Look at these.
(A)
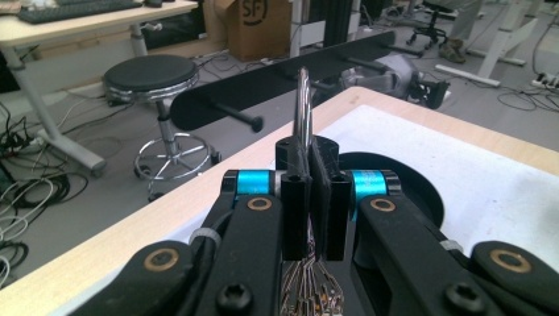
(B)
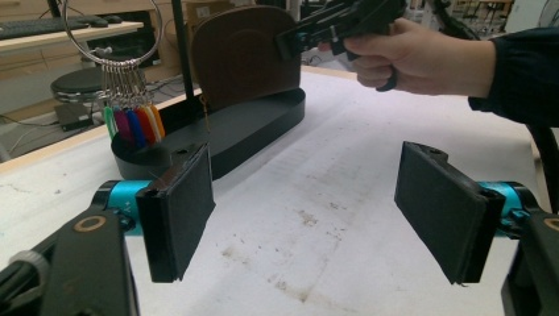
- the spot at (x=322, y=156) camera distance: 0.35 m
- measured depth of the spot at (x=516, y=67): 0.30 m
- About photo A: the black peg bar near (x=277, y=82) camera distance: 0.20 m
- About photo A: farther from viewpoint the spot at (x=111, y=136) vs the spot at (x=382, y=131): the spot at (x=111, y=136)
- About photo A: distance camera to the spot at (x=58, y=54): 1.34 m
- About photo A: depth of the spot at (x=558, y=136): 1.67 m
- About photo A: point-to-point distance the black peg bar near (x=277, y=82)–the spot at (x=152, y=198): 1.13 m
